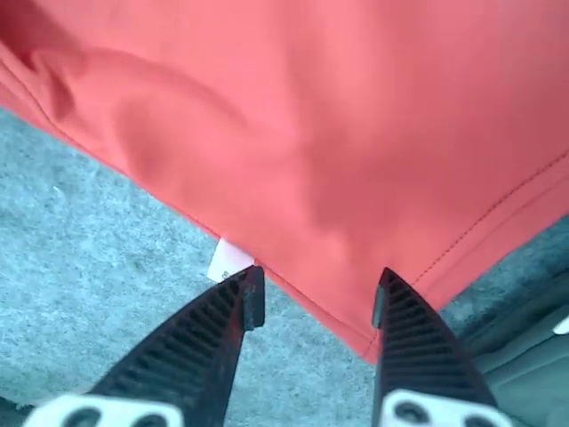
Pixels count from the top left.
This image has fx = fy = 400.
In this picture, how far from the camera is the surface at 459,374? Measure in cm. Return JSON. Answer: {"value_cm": 8.5}
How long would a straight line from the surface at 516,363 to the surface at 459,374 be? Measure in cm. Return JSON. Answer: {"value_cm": 9.2}
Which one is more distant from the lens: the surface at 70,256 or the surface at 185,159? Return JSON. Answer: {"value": "surface at 70,256"}
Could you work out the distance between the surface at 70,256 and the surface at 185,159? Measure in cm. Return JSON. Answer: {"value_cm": 7.5}
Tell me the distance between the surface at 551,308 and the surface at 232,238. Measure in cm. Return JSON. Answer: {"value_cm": 12.2}
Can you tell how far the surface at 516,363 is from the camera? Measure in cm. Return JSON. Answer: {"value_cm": 15.6}
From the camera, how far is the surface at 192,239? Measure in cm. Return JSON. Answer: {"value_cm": 16.9}
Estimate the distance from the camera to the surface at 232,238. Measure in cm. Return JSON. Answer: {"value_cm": 16.0}
